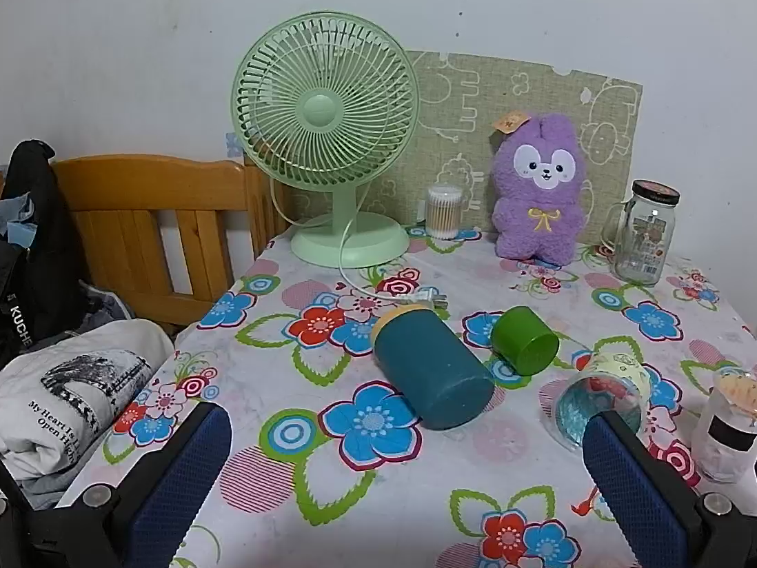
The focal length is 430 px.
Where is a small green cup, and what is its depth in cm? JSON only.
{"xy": [525, 340], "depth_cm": 36.6}
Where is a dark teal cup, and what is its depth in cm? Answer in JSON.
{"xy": [431, 368], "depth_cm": 31.6}
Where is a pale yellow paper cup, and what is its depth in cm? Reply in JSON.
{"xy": [600, 398], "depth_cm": 29.9}
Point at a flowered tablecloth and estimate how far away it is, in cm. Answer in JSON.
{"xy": [373, 501], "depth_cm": 26.4}
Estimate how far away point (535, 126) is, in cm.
57.4
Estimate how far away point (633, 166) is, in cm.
60.8
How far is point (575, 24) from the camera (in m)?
0.515
